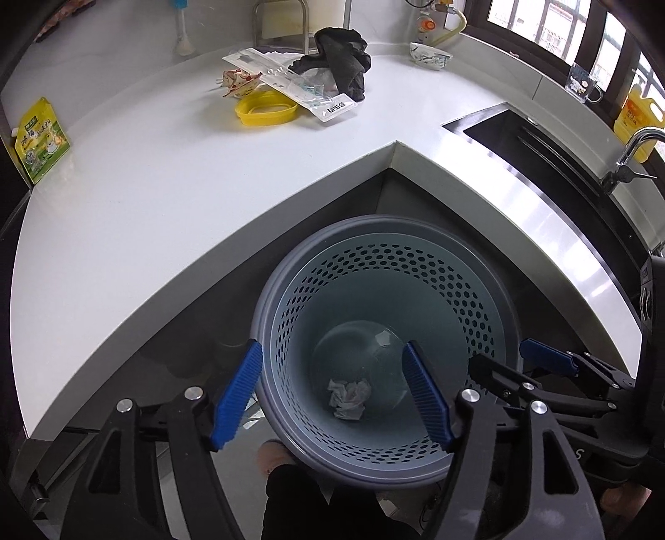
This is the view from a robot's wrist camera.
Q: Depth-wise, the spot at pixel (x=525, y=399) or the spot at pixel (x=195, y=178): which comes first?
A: spot at pixel (x=525, y=399)
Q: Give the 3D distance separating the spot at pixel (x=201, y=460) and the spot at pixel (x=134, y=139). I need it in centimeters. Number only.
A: 39.1
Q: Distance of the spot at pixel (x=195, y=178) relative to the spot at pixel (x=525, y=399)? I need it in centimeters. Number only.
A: 27.7
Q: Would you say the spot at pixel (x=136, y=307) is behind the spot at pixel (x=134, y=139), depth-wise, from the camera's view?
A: No.
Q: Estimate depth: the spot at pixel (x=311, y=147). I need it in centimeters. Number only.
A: 21.3
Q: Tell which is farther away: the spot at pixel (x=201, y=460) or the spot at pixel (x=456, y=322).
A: spot at pixel (x=456, y=322)
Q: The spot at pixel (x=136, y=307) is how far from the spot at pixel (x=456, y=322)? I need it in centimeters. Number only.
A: 34.7
